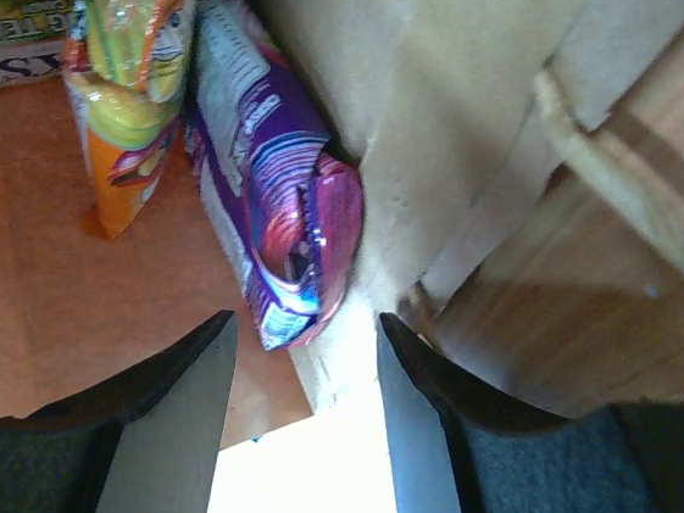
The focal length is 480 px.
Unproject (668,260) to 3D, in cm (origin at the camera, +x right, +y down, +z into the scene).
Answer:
(4.7, 0.1, 6.9)

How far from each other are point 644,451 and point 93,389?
8.5 centimetres

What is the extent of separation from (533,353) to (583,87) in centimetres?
6.0

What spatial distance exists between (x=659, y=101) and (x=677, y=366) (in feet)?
0.130

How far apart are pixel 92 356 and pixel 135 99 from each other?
0.123 meters

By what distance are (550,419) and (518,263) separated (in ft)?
0.114

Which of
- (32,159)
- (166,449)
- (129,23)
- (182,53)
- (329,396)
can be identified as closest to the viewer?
(166,449)

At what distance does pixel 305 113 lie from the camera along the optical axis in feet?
0.496

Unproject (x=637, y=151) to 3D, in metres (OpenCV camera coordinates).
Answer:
(0.042, -0.015, 0.069)

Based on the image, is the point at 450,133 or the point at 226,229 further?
the point at 226,229

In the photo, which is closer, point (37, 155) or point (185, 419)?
point (185, 419)

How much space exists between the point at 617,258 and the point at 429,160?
4.4cm

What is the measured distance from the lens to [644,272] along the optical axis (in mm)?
74

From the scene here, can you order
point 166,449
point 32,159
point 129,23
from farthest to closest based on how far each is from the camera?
point 32,159, point 129,23, point 166,449

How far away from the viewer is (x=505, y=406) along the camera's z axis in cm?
7.9

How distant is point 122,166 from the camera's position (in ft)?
0.591

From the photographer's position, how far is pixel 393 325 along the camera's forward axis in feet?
0.434

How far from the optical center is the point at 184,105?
23.1 cm

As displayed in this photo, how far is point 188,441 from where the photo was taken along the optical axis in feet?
0.318

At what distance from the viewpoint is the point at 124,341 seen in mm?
216

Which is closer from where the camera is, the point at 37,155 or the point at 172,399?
the point at 172,399

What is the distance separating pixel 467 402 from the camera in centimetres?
8.0

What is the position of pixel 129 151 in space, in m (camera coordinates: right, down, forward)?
(-0.079, -0.039, 0.173)
